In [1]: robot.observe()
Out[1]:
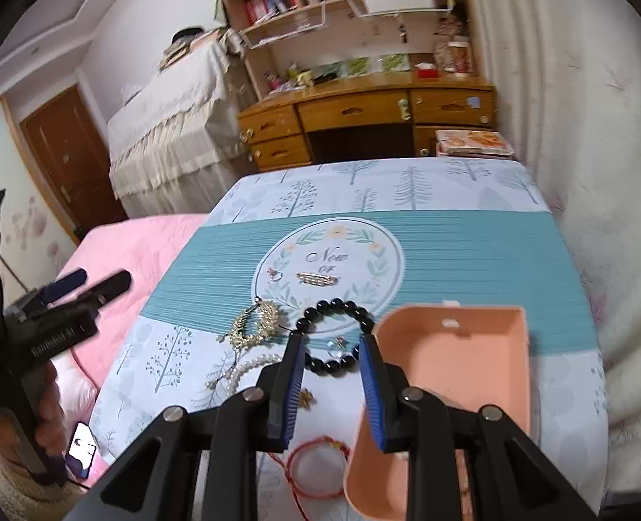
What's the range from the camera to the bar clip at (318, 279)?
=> 13.3 inches
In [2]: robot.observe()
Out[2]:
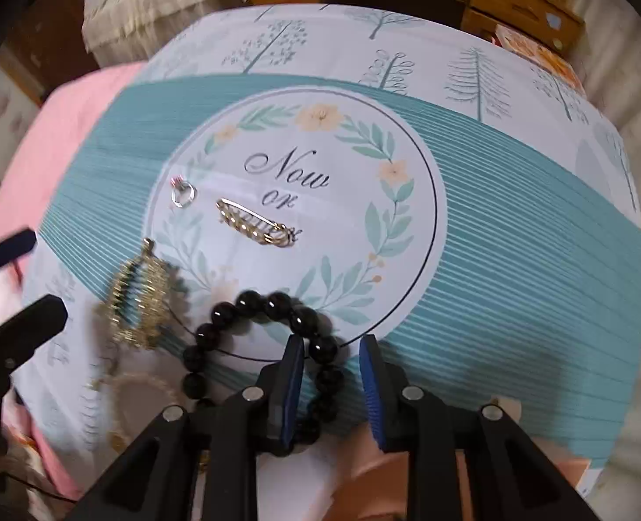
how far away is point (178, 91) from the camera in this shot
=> 8.2 inches
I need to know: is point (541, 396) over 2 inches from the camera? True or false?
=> true
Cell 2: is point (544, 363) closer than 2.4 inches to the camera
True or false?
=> false
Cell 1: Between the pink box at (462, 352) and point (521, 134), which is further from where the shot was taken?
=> point (521, 134)
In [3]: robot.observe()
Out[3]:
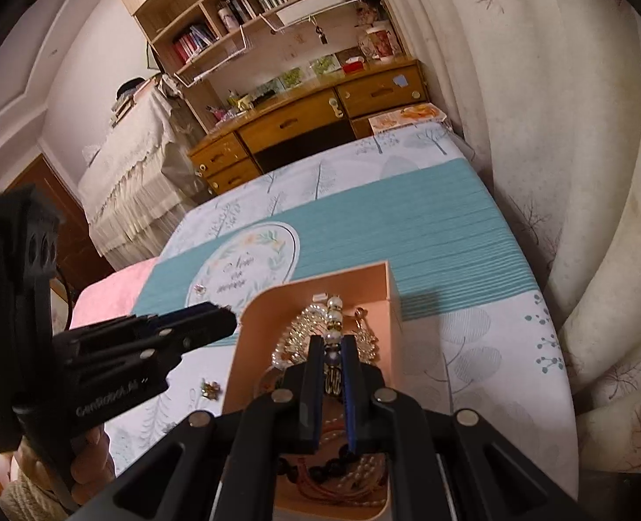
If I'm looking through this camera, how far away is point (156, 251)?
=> 65.1 inches
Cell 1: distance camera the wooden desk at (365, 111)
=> 38.8 inches
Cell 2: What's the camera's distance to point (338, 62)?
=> 7.5 inches
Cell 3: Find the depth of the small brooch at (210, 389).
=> 9.6 inches
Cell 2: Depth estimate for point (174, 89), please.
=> 8.3 inches
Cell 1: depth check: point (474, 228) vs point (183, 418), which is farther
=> point (474, 228)
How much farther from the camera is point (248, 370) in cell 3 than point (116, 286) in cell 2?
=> 2.1 inches
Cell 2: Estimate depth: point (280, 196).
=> 6.2 inches
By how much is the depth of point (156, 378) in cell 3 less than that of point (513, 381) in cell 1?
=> 3.1 inches
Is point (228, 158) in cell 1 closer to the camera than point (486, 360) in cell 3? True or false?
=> false
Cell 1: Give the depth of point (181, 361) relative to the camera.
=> 11.9 inches
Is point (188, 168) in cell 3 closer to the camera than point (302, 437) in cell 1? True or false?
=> false
